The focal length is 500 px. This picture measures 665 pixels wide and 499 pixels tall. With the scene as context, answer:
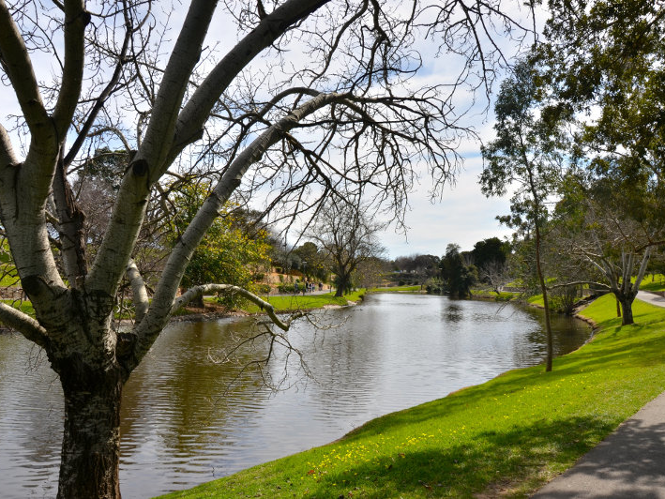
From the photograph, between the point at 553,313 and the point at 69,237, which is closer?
the point at 69,237

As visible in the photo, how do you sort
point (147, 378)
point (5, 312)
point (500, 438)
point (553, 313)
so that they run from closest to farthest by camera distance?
point (5, 312)
point (500, 438)
point (147, 378)
point (553, 313)

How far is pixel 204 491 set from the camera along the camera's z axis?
26.4 ft

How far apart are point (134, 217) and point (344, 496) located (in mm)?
4247

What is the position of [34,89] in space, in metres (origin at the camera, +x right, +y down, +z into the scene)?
(-2.03, -1.09, 3.43)

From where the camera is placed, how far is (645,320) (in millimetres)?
26642

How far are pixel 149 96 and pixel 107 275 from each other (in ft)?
8.08

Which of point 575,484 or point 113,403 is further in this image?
point 575,484

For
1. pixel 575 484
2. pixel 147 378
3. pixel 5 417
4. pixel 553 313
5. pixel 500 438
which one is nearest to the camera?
pixel 575 484

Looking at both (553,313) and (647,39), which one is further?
(553,313)

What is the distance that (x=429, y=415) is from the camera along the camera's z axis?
11652mm

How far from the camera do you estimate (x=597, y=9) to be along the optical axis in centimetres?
905

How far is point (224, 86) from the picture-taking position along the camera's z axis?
3790 mm

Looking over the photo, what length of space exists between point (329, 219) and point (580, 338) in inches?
1107

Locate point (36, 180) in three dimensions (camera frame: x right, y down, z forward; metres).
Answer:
(-2.16, -0.50, 3.68)

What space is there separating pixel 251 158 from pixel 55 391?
44.9 ft

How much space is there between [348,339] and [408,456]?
20.9 m

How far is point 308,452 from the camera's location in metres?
9.56

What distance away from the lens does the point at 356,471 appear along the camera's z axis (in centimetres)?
702

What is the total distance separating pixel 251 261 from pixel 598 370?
15.2 meters

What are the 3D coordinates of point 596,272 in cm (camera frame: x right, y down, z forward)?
(1669, 145, 3089)

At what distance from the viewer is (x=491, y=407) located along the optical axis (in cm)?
1105

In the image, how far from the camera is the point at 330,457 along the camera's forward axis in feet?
27.6
